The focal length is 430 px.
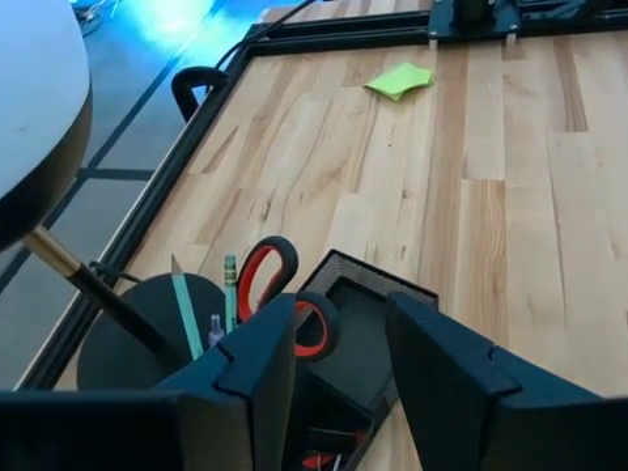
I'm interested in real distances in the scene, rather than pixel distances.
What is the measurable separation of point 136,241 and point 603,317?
473mm

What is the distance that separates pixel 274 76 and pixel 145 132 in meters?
1.778

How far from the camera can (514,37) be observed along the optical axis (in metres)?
0.602

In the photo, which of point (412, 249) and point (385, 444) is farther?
point (412, 249)

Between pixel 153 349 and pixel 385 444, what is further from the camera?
pixel 153 349

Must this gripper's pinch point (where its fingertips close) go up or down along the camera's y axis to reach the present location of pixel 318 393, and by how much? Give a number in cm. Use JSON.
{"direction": "down", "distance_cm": 10.7}

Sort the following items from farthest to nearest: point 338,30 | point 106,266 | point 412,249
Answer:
point 338,30
point 106,266
point 412,249

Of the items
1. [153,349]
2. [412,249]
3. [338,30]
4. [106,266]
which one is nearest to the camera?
[153,349]

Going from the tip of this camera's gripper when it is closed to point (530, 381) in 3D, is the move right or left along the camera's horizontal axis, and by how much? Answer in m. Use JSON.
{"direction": "right", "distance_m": 0.024}

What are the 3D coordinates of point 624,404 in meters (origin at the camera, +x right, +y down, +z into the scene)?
(0.027, 0.015, 0.037)

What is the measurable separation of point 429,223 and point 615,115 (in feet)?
0.849

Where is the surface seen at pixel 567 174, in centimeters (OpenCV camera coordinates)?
(26.3, -6.3, 44.4)

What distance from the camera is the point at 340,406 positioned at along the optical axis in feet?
1.079

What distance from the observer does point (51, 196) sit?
0.201 meters

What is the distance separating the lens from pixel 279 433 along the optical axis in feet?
0.269

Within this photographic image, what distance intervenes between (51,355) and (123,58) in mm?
3058

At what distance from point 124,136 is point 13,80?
7.579 ft

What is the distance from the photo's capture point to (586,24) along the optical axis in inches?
23.16

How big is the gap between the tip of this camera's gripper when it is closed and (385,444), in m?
0.249

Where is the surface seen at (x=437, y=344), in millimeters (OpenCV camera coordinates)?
(22, 19, 75)

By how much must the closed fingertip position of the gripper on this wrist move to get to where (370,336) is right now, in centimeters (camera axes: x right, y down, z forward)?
(4.1, 6.8, 25.8)

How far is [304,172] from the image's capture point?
52.6 centimetres

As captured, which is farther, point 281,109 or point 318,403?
point 281,109

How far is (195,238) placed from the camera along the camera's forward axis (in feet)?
1.601

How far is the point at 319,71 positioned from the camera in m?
0.669

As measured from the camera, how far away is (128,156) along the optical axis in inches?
83.49

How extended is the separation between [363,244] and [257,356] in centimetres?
37.2
